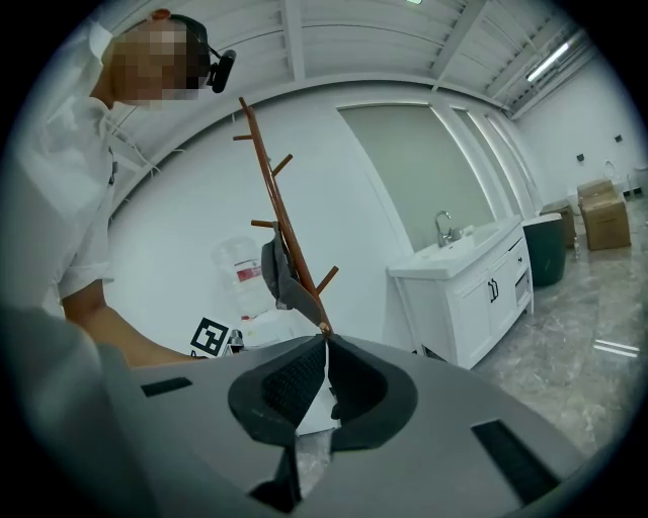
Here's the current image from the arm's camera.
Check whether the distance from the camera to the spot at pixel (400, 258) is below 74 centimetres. No.
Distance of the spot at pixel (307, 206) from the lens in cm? 106.4
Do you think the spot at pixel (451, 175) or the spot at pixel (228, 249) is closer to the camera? spot at pixel (228, 249)
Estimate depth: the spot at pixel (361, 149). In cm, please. 111.4
